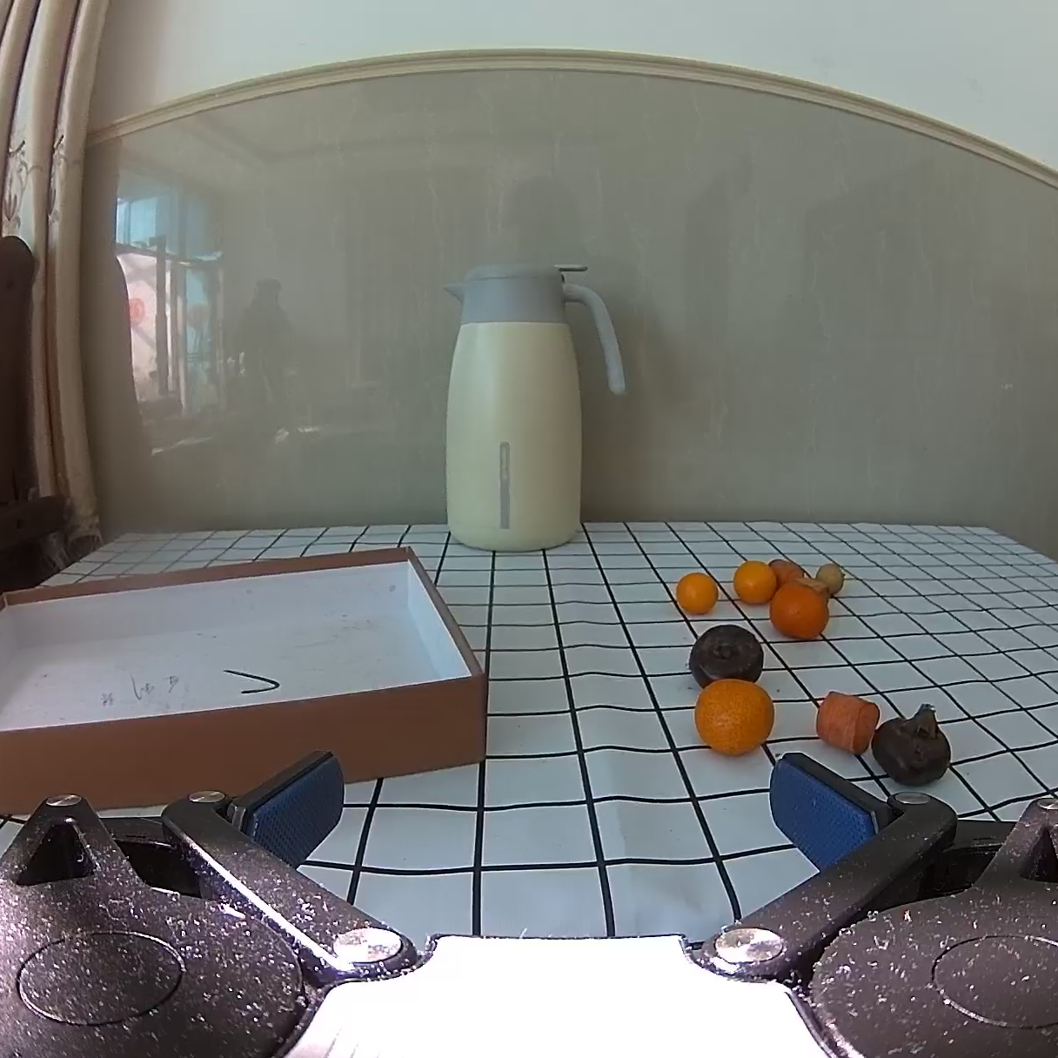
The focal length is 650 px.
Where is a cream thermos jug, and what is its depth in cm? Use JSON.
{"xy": [513, 457], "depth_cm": 58.4}
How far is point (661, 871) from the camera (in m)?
0.24
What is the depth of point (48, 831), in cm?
7.0
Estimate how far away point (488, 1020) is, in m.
0.05
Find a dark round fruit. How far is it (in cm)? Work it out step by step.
Pixel: (726, 653)
Edge pixels: (689, 658), (762, 651)
Span in the image = √((762 - 689)² + (658 - 651)²) = 73 px
True span ≈ 4.3 cm
Depth = focal length · true span / span in the image = 650 · 4.3 / 73 = 38.3 cm
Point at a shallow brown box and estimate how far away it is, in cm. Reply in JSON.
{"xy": [122, 693], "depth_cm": 33.7}
